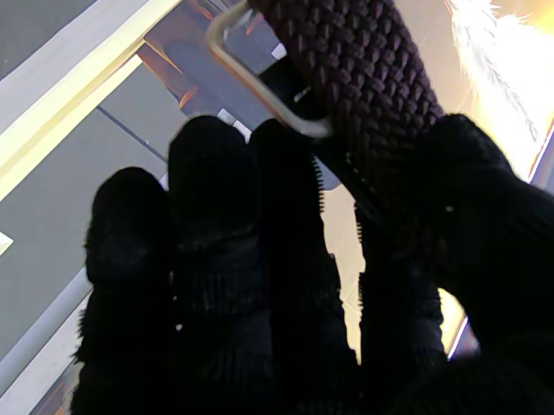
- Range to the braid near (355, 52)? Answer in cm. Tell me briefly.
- Seen from the camera, the braid near (355, 52) lies at a depth of 9.0 centimetres.
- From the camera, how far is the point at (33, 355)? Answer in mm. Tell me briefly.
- From the lens, the point at (33, 355) is about 339 millimetres away.
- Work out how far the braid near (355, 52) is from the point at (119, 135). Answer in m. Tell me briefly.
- Taking depth into account, the braid near (355, 52) and the point at (119, 135) are 0.335 metres apart.
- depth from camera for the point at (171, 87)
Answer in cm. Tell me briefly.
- The distance from the camera to the point at (171, 87) is 39.7 centimetres.
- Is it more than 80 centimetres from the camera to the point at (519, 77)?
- No.
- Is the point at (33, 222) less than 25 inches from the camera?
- Yes.
